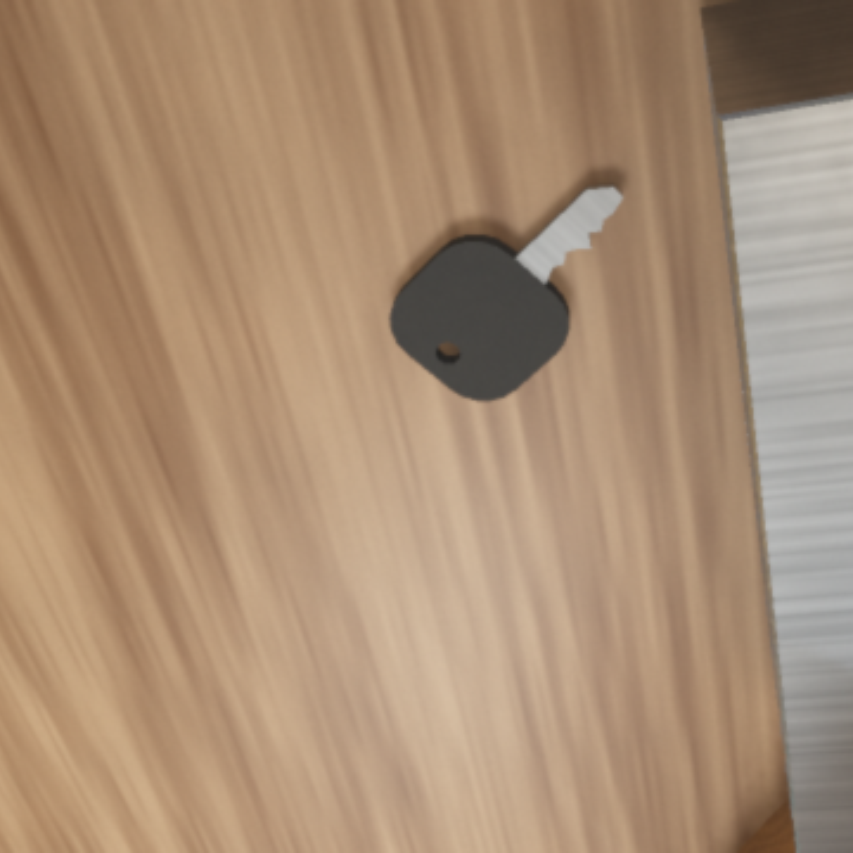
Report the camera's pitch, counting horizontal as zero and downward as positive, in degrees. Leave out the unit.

55

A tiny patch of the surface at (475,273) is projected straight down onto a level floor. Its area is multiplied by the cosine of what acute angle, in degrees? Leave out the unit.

0

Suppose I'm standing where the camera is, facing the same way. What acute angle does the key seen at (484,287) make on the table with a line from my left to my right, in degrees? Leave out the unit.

50

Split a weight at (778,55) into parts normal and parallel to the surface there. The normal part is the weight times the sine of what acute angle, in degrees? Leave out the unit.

0

